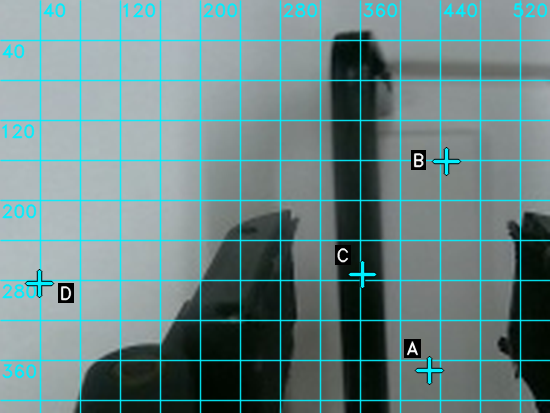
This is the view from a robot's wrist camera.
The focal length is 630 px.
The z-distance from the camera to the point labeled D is 14 cm.
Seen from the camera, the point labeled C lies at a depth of 9 cm.
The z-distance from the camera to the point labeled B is 15 cm.
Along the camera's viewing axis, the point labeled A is 15 cm out.
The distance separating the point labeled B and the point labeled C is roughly 7 cm.
